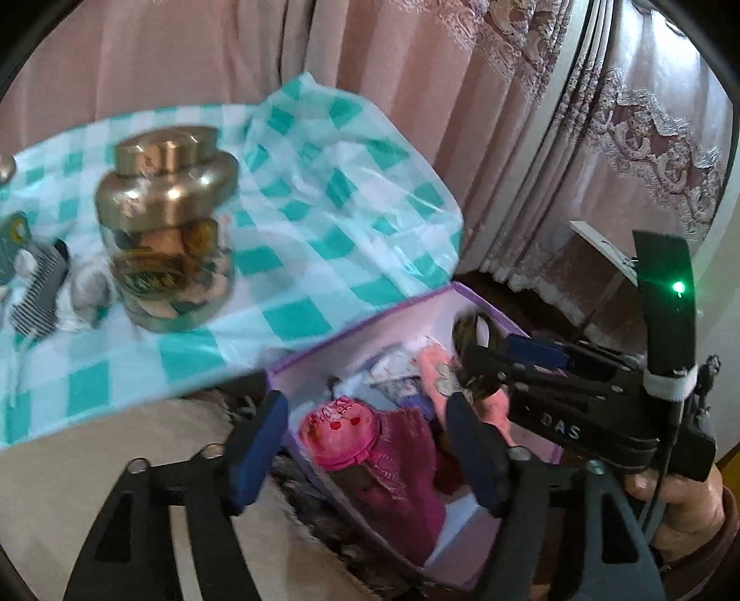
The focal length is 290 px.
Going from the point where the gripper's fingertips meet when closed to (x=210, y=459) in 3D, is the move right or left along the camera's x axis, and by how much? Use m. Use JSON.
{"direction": "left", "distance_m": 0.046}

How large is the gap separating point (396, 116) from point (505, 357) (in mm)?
678

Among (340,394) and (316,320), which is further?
(340,394)

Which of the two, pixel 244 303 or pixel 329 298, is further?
pixel 329 298

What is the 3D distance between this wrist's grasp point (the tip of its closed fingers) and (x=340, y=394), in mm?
197

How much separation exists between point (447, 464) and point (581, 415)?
208 mm

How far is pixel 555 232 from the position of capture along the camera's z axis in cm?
132.0

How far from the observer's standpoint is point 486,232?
1.374 m

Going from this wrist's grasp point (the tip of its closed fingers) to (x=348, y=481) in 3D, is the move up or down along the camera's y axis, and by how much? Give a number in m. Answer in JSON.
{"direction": "down", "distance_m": 0.094}

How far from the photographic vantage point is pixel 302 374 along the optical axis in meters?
0.260

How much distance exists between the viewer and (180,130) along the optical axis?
155 millimetres

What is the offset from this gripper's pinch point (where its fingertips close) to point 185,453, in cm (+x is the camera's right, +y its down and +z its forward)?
(-11.4, 5.0, 1.0)

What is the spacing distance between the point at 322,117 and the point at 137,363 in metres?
0.443

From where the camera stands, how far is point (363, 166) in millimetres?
408

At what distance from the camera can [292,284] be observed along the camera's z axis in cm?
31.5

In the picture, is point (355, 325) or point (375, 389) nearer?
point (355, 325)

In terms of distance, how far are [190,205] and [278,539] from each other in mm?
220

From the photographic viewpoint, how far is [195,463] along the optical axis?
0.214 ft

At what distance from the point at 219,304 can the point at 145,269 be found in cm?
9.0

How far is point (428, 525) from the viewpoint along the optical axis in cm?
20.4

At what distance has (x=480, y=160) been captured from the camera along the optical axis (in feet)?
2.730

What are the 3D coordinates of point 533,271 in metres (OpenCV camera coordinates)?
(1.029, -0.297, 1.519)

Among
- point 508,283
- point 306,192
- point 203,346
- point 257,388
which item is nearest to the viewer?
point 203,346

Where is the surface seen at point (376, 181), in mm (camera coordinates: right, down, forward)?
(18, -220, 419)

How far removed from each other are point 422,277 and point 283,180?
1.083ft

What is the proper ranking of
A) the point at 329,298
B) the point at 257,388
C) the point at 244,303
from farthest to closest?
1. the point at 329,298
2. the point at 244,303
3. the point at 257,388

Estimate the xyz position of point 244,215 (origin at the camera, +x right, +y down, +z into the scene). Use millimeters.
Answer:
(-190, -164, 401)
